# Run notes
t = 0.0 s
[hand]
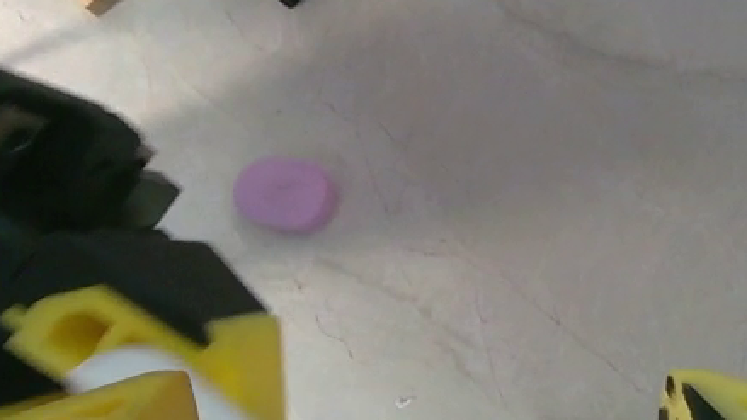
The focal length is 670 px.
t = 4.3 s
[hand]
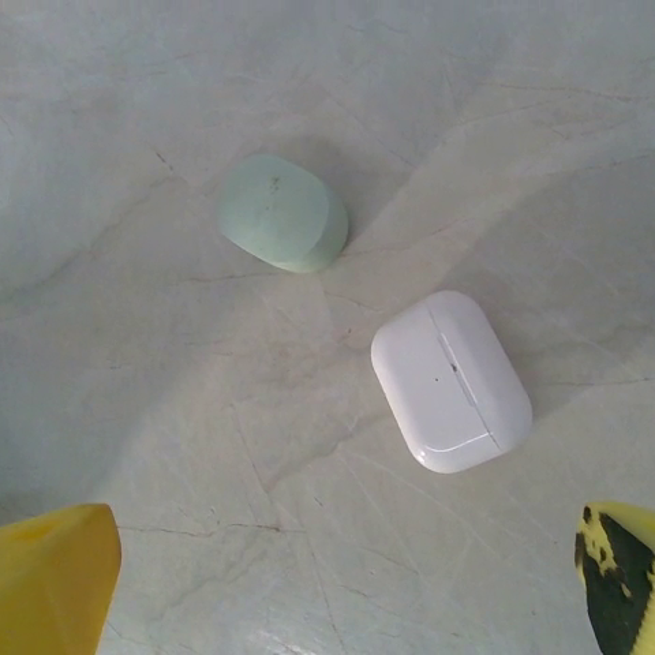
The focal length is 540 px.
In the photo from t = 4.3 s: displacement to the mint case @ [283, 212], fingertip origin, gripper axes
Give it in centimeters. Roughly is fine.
2 left; 2 up; 14 forward
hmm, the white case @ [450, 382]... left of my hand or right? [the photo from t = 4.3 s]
right
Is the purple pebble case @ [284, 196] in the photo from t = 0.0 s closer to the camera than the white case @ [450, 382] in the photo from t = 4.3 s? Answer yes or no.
no
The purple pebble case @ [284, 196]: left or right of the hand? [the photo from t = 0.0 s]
left
